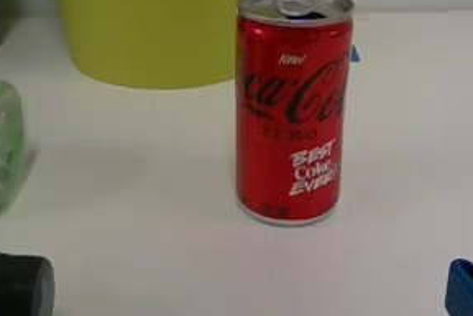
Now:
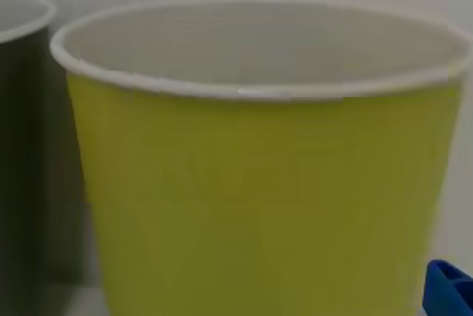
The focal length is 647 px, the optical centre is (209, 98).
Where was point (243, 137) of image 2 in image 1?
out of view
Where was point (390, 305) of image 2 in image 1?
out of view
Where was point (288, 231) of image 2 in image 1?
out of view
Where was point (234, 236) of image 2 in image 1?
out of view
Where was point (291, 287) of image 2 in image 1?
out of view
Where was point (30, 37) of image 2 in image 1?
out of view
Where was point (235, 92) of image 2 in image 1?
out of view
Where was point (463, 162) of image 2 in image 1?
out of view
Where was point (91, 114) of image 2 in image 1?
out of view
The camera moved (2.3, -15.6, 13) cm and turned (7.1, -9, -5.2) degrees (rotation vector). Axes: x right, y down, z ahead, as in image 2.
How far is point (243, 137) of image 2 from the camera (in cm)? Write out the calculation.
In image 1: out of view, so can't triangulate
Estimated depth ≈ 23.6 cm
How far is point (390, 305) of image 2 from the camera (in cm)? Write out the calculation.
In image 1: out of view, so can't triangulate
Estimated depth ≈ 29.6 cm
